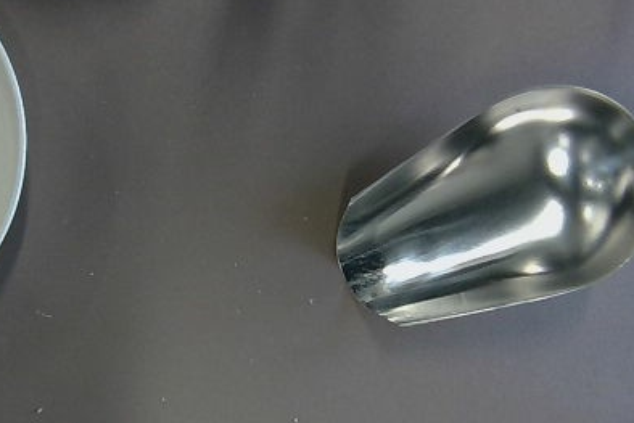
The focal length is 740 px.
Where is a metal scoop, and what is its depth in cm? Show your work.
Location: (528, 203)
Opposite edges: (511, 99), (559, 292)
Apparent span = sqrt((559 - 511)**2 + (292 - 99)**2) = 199 px
Physical span ~ 9.7 cm
Depth = focal length * physical span / apparent span = 740 * 9.7 / 199 = 36.1 cm
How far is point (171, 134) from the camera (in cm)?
38.5
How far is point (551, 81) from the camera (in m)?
0.39
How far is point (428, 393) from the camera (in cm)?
39.1
